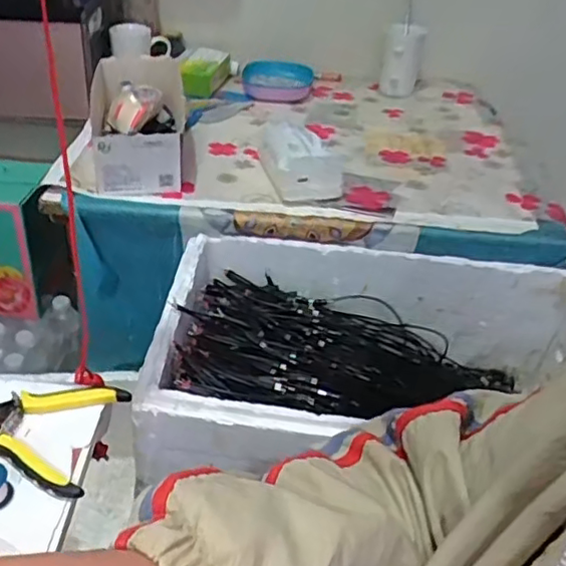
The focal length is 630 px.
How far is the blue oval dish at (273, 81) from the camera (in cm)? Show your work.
Endpoints: (241, 77), (313, 83)
Real span ≈ 14.3 cm
Span in the image = √((313 - 241)² + (83 - 77)²) = 72 px
Depth = focal length · real span / span in the image = 630 · 14.3 / 72 = 125.1 cm
